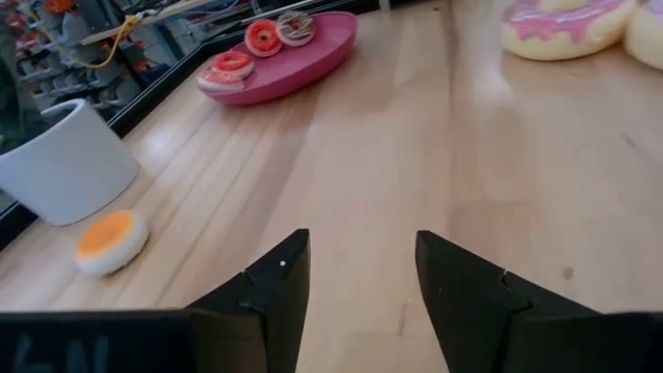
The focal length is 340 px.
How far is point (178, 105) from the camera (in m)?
0.432
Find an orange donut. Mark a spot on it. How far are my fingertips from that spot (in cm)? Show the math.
Where the fingertips would meet: pixel (365, 248), depth ≈ 11.0 cm
Orange donut: pixel (233, 61), depth ≈ 41.7 cm
Ahead = object depth − fingertip depth = 41.7 − 11.0 = 30.7 cm
Right of the fingertips ≈ -13.6 cm
Down from the fingertips ≈ -17.9 cm
Total distance = √(ahead² + right² + down²) = √(30.7² + (-13.6)² + (-17.9)²) = 38.1 cm
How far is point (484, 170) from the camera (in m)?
0.189
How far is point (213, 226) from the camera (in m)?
0.229
